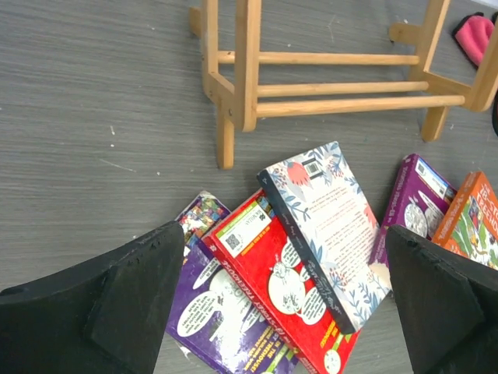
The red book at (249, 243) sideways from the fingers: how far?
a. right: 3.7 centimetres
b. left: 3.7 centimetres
b

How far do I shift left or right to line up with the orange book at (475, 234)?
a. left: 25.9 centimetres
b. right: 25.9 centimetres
b

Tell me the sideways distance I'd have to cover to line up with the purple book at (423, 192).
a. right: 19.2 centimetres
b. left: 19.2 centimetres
a

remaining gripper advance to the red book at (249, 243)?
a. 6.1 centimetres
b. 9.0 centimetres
b

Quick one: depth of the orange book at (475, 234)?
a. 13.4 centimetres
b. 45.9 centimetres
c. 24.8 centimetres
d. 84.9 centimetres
b

